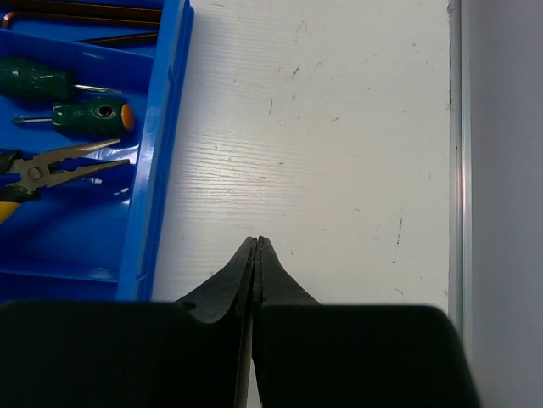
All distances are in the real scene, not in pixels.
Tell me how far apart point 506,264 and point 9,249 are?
462 millimetres

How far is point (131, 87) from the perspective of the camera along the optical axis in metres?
0.287

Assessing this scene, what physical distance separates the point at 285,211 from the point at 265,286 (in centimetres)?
21.5

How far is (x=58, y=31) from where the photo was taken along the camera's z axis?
289mm

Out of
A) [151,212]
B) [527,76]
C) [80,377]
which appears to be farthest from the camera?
[527,76]

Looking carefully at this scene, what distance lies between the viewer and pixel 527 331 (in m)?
0.314

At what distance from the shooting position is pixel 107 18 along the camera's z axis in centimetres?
29.4

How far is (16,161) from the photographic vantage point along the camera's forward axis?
21.2cm

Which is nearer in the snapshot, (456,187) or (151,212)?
(151,212)

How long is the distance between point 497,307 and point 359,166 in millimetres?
210

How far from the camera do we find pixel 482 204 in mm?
358

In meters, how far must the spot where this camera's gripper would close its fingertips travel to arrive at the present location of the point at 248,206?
0.153

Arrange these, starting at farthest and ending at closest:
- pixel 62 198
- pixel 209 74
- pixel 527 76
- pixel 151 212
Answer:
pixel 527 76
pixel 209 74
pixel 62 198
pixel 151 212

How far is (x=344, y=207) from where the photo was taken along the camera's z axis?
313mm

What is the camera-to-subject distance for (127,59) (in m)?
0.253

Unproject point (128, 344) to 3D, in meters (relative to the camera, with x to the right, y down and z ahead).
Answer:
(-0.014, 0.013, 0.031)

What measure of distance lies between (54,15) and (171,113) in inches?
5.59

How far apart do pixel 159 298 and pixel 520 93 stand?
402 mm

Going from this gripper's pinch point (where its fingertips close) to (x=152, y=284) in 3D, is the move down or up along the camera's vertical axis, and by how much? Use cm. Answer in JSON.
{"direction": "down", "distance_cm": 4.1}

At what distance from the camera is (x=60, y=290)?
0.895 feet

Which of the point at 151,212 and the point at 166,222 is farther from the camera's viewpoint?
the point at 166,222

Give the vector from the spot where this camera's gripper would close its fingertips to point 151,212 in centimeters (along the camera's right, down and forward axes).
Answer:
(-7.8, -1.5, 8.3)

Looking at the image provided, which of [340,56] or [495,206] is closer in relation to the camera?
[340,56]

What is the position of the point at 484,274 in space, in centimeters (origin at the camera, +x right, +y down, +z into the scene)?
(22.5, 6.9, 34.8)

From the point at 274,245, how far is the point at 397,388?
27.3 cm

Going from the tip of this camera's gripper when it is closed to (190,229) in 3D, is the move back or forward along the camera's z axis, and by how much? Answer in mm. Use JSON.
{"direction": "forward", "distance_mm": 143}

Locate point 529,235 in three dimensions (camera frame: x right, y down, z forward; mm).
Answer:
(249, 26, 316)
